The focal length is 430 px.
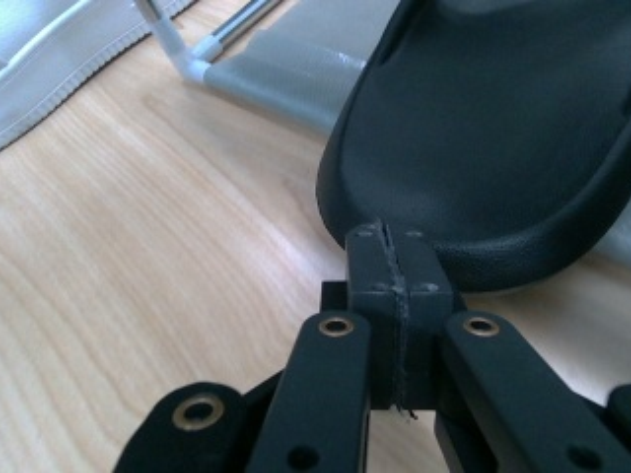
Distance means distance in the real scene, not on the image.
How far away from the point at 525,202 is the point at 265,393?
0.069 meters

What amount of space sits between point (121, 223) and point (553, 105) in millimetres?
175

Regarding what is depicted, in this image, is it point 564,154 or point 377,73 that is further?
point 377,73

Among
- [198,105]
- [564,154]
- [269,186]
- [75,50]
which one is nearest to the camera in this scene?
[564,154]

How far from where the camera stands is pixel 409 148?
5.03 inches

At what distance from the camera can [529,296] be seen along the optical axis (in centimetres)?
12.7

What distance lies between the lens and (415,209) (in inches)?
4.30

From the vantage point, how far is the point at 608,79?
120 mm

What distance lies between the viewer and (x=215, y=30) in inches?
9.60

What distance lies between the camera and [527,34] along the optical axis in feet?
0.443

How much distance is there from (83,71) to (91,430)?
210 millimetres

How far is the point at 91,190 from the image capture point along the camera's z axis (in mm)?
214

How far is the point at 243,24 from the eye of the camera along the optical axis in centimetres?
24.7

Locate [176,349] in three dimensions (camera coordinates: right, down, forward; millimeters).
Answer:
(-48, 40, 154)

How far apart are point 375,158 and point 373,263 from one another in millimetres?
54

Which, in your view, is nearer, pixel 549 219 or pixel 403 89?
pixel 549 219

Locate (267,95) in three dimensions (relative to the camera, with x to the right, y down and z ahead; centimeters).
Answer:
(-2.2, -6.6, 20.1)

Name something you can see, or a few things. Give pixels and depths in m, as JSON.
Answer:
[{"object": "black slipper", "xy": [523, 127], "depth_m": 0.110}, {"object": "rack leg", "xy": [188, 54], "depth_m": 0.230}]
